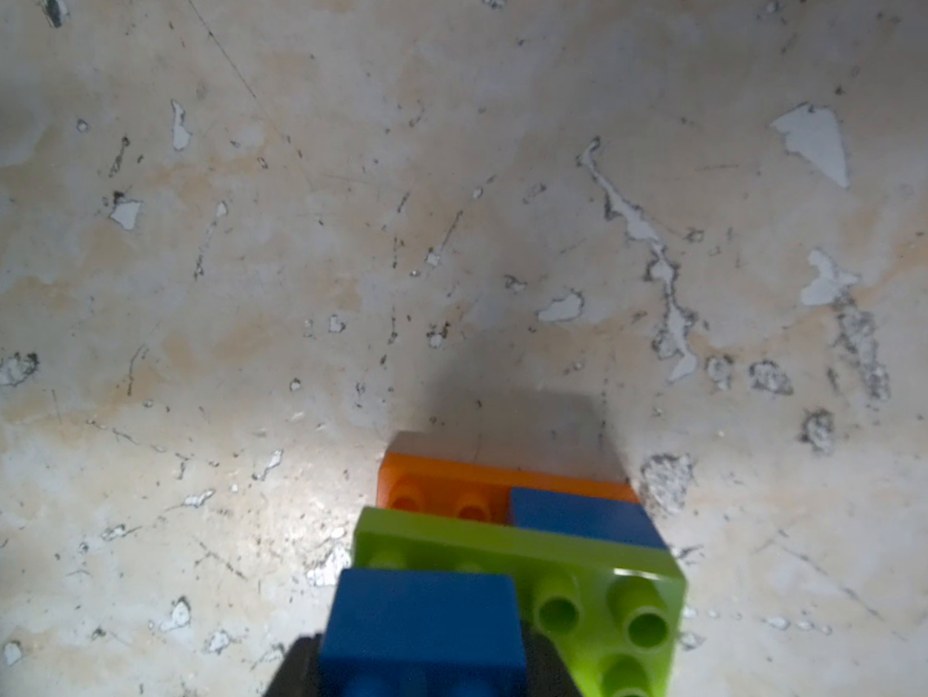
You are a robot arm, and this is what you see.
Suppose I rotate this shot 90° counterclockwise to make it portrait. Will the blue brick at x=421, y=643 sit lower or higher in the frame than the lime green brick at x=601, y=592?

lower

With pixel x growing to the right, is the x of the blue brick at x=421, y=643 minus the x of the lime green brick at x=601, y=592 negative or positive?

negative

